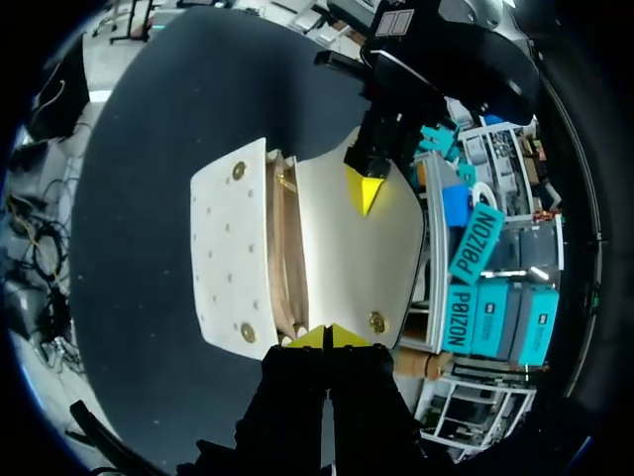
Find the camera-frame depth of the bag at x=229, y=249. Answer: 0.180 meters.
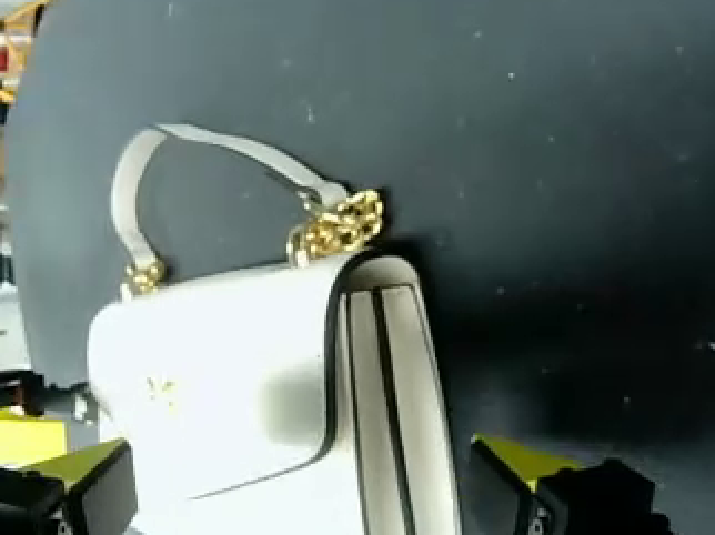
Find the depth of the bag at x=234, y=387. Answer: 0.147 meters.
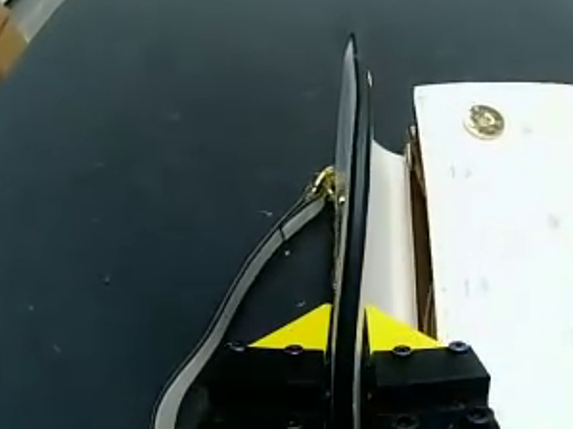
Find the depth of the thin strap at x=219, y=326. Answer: 0.190 meters.
